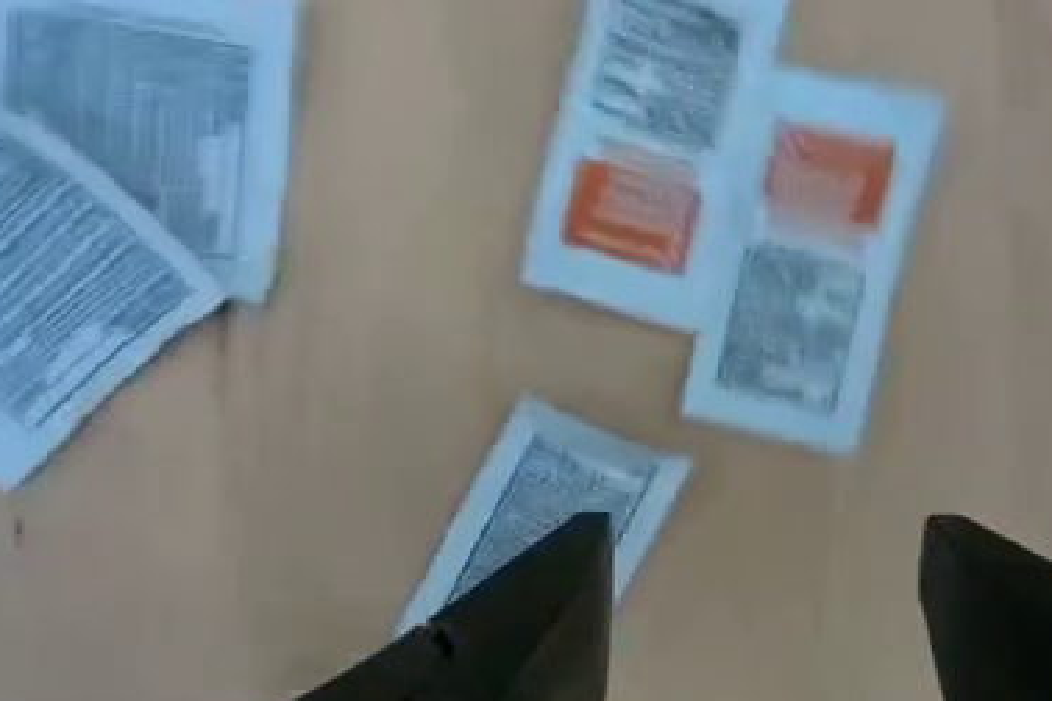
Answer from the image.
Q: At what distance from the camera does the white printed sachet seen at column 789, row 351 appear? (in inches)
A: 6 in, roughly.
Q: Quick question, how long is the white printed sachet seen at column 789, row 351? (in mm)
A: My estimate is 59 mm.
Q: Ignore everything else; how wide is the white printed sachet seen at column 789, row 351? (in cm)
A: Just about 3 cm.
